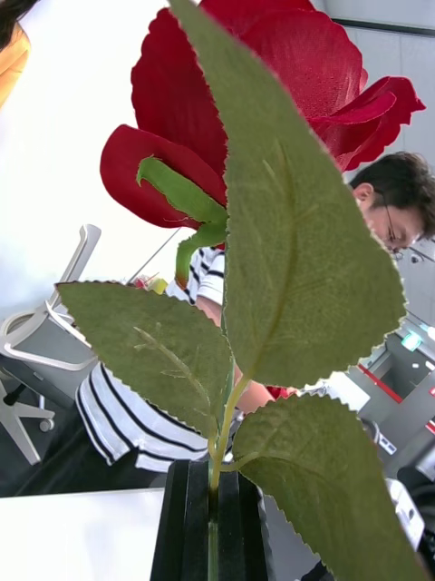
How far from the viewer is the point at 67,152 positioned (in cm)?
161.4

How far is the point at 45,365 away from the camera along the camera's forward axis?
1.308 meters

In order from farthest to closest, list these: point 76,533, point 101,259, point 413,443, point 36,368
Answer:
point 413,443
point 101,259
point 36,368
point 76,533

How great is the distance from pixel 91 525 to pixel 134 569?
10.3 cm

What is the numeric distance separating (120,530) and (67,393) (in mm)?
823

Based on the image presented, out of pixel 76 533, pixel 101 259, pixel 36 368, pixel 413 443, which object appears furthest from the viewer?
pixel 413 443

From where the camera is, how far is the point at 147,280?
2.521 meters

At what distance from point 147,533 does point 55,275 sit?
5.457 feet

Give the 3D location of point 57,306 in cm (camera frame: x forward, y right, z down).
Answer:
(140.4, -62.5, 6.2)

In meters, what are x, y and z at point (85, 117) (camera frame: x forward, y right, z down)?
(1.573, -0.578, -0.773)

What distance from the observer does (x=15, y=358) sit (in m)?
1.253

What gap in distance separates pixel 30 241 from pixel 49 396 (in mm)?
851

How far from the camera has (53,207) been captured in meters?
1.748

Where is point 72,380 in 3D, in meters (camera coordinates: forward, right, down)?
(1.403, -0.567, 0.357)

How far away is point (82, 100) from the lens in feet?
4.994

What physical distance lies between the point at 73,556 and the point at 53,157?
1546mm

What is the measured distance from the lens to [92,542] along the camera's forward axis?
56.5cm

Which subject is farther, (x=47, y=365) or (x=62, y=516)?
(x=47, y=365)

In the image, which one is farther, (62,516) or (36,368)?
(36,368)

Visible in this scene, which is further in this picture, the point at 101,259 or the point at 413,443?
the point at 413,443

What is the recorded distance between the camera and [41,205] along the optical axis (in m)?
1.701

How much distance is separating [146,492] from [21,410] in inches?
44.36

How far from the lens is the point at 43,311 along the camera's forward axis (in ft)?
4.280
